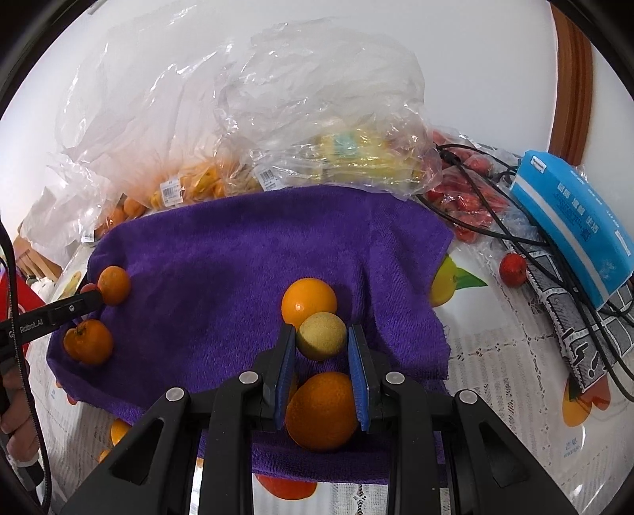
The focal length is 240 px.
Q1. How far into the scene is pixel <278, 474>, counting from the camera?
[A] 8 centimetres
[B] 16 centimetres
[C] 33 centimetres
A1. [A] 8 centimetres

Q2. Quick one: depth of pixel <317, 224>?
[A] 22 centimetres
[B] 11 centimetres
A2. [A] 22 centimetres

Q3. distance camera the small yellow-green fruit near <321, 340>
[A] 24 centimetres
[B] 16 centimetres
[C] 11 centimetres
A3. [C] 11 centimetres

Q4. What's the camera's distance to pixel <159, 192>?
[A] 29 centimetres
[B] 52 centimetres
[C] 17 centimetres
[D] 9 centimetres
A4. [A] 29 centimetres

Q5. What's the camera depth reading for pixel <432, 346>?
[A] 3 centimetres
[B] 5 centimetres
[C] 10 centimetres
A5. [C] 10 centimetres

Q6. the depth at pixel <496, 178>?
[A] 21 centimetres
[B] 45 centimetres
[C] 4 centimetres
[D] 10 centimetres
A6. [A] 21 centimetres

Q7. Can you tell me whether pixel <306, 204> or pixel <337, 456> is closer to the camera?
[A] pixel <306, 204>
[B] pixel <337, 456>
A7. [B] pixel <337, 456>

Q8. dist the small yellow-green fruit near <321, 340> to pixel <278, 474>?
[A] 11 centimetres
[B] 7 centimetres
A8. [B] 7 centimetres

